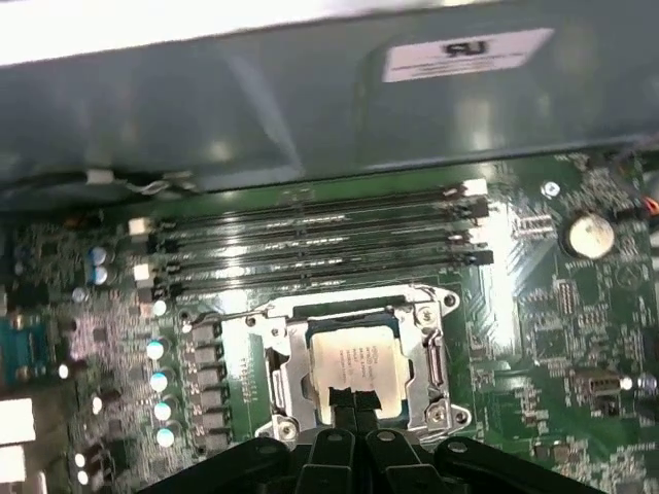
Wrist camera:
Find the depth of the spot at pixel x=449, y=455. Around 4.2 in.
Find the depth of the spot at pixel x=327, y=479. Around 3.5 in.
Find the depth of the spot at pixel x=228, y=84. Around 3.4 in.
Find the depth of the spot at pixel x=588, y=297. Around 7.5 in.
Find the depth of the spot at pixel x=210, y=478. Around 3.7 in.
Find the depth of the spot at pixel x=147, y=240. Around 7.2 in.
